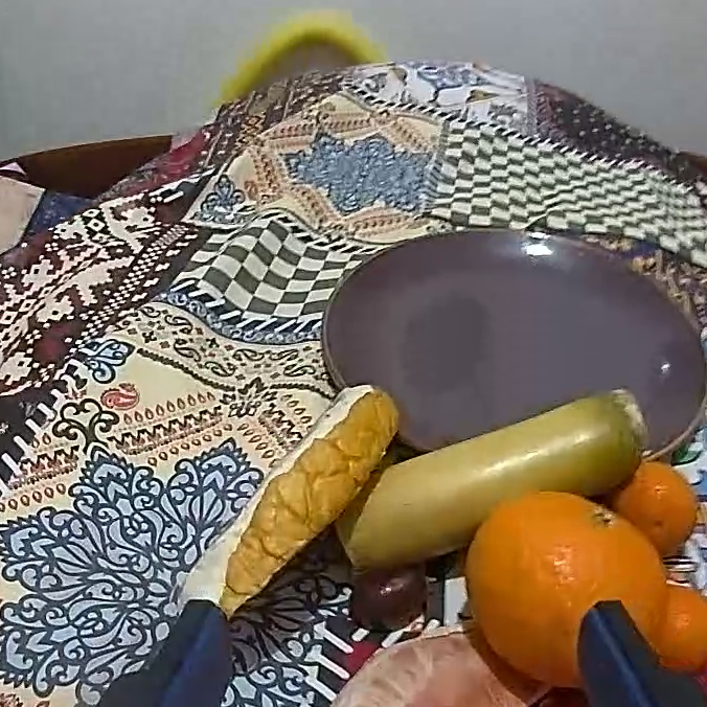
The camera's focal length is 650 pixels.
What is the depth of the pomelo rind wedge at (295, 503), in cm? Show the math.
Actual span ≈ 2.3 cm
Opposite edges: (267, 478), (325, 531)
Span in the image = √((325 - 267)² + (531 - 478)²) = 79 px
Distance = focal length · actual span / span in the image = 650 · 2.3 / 79 = 18.9 cm
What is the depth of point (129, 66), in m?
1.220
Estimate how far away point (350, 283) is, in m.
0.337
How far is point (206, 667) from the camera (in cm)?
9.4
